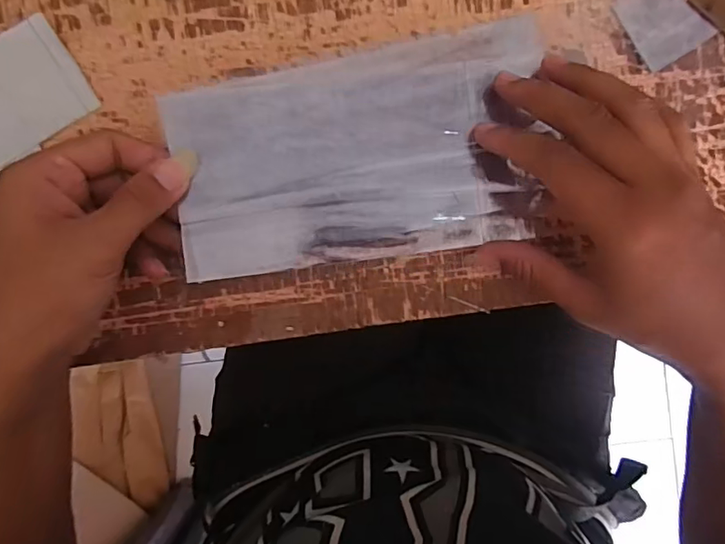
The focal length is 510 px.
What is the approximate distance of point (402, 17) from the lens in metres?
0.293

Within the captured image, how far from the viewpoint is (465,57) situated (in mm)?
291

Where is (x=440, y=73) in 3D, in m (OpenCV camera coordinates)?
(0.045, -0.114, 0.290)

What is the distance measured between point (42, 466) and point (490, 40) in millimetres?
347

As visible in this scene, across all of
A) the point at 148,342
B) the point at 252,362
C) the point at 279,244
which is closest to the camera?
the point at 279,244

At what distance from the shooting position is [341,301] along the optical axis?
1.032ft

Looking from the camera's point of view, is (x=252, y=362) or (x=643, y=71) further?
(x=252, y=362)

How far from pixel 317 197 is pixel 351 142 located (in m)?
0.037

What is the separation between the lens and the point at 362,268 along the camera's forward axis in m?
0.311

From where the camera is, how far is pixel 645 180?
0.232m

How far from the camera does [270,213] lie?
11.28 inches

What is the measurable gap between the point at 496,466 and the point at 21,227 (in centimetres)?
36.4

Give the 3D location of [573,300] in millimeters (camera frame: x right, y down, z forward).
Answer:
(111, 15, 266)

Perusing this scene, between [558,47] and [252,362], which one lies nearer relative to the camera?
[558,47]

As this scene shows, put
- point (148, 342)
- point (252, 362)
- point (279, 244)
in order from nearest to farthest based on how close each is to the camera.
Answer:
point (279, 244), point (148, 342), point (252, 362)

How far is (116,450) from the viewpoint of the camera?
1148 millimetres

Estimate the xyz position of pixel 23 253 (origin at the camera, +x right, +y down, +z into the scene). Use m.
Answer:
(-0.156, -0.009, 0.236)

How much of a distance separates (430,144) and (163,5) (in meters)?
0.177

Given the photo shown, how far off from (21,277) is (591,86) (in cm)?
29.3

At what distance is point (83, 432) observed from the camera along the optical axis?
3.620 feet

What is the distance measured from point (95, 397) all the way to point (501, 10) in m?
1.166

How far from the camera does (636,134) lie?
0.806ft

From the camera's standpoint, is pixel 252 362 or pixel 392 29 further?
pixel 252 362
